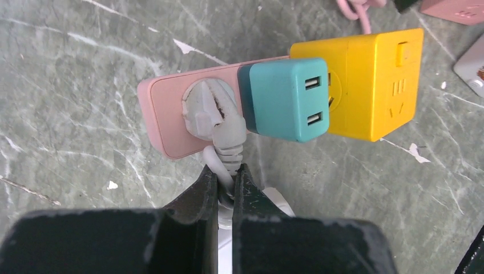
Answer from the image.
Sorting the yellow cube near (372, 60) and the pink power strip near (162, 89) by pixel x in descending order, which comes first, the yellow cube near (372, 60) or the pink power strip near (162, 89)?
=> the yellow cube
Which side of the yellow cube near (372, 60), right or left in the camera view, faces away from the teal adapter near (283, 85)?
=> right
A tight bounding box around the pink power strip near (162, 89) must grow to also include the teal adapter near (283, 85). Which side edge has to be pushed outward, the left or right one?
=> right
